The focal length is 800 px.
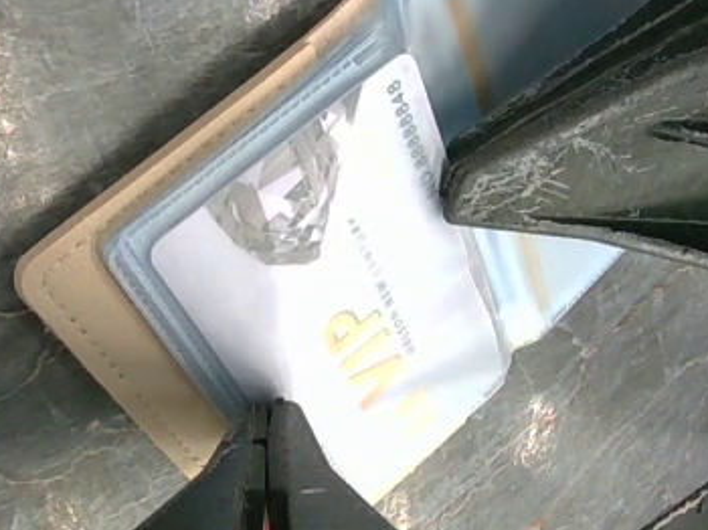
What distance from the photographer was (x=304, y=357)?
0.145m

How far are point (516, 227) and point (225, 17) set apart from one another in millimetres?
65

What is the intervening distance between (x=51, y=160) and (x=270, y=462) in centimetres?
5.3

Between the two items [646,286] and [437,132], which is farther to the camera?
[646,286]

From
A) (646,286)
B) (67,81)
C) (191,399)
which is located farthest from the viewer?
(646,286)

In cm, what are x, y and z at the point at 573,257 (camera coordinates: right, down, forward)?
(5.0, -0.1, 19.0)

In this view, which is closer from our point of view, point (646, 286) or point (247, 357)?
point (247, 357)

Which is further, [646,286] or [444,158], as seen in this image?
[646,286]

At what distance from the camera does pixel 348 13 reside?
0.132m

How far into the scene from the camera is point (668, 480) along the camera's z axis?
0.313m

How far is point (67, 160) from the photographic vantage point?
0.369ft

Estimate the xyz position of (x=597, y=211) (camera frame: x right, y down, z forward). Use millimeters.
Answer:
(44, -10, 150)

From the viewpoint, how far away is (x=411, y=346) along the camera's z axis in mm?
162

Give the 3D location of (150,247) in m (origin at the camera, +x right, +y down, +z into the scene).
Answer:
(-0.031, -0.003, 0.118)

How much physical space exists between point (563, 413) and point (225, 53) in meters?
0.159

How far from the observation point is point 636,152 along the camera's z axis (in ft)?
0.463

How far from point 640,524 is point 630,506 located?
0.060 ft

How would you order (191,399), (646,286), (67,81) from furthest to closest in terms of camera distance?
(646,286) → (191,399) → (67,81)

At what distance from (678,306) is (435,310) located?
0.436 ft

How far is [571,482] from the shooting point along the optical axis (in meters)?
0.258

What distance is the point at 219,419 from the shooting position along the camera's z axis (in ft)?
0.466

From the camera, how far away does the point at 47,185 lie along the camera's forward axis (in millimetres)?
112

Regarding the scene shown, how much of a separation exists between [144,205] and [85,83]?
19 mm
